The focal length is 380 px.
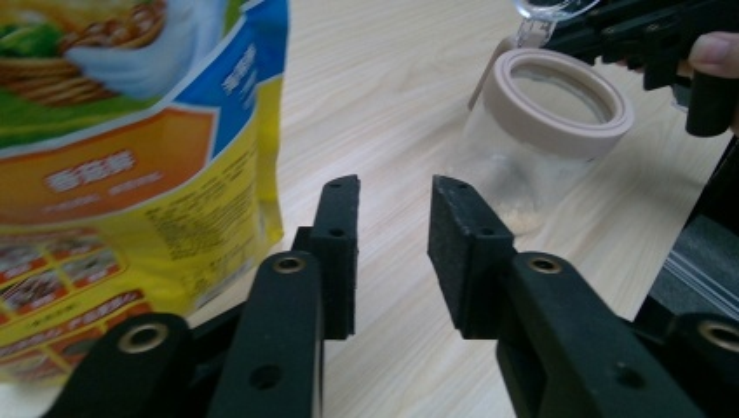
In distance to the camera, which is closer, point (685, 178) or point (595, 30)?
point (595, 30)

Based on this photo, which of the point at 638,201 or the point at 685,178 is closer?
the point at 638,201

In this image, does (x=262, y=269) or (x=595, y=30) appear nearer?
(x=262, y=269)

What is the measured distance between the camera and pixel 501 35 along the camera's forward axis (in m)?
0.444

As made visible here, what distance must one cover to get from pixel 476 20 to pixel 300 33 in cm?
22.7

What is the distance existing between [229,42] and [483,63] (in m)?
0.350

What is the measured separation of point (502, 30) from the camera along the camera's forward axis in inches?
17.85

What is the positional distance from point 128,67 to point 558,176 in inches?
8.08

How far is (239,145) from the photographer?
12.8cm

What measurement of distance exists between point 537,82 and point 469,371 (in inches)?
6.82

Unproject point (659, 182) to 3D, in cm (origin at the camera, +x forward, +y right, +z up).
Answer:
(32.6, 25.5, 2.3)

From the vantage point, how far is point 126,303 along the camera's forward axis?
0.474 ft

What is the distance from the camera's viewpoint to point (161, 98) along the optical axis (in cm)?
9.3

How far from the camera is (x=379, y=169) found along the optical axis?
273 millimetres

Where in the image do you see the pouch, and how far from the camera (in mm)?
(131,164), 100 mm

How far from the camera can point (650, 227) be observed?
28.8cm

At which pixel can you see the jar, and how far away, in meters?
(549, 131), 0.187 meters

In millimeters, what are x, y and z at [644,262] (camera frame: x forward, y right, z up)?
(265, 196, -38)

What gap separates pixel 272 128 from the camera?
15.0 centimetres
